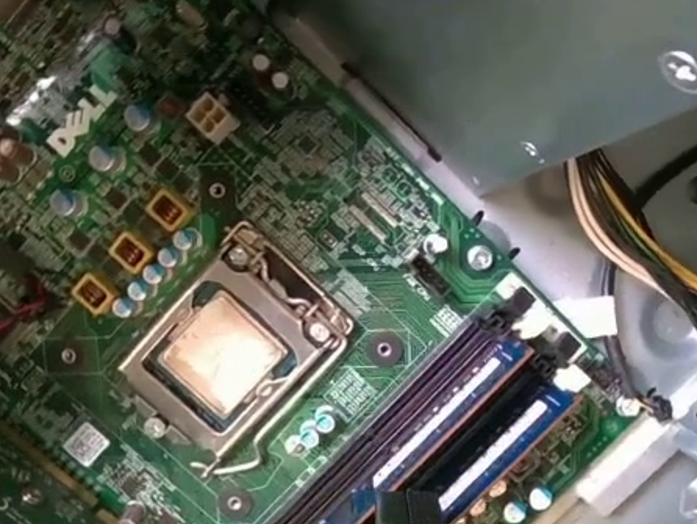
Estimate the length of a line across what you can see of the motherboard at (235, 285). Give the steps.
Actual size: about 15.8 cm
Endpoints: (42, 480), (385, 136)
Apparent size = sqrt((385 - 42)^2 + (480 - 136)^2) = 486 px
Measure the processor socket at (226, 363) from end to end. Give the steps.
Actual size: about 6.7 cm
Endpoints: (174, 427), (303, 272)
Apparent size = sqrt((303 - 174)^2 + (427 - 272)^2) = 202 px
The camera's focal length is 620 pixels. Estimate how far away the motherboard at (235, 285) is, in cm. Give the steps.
Depth = focal length * actual size / apparent size = 620 * 15.8 / 486 = 20.2 cm
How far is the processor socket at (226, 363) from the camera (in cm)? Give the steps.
Depth = focal length * actual size / apparent size = 620 * 6.7 / 202 = 20.6 cm
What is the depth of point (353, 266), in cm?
20.3
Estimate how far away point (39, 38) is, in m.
0.191
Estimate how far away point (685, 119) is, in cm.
20.5
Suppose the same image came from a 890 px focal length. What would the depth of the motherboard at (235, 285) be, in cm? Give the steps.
Depth = focal length * actual size / apparent size = 890 * 15.8 / 486 = 28.9 cm
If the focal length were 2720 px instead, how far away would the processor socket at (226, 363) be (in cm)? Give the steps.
Depth = focal length * actual size / apparent size = 2720 * 6.7 / 202 = 90.2 cm
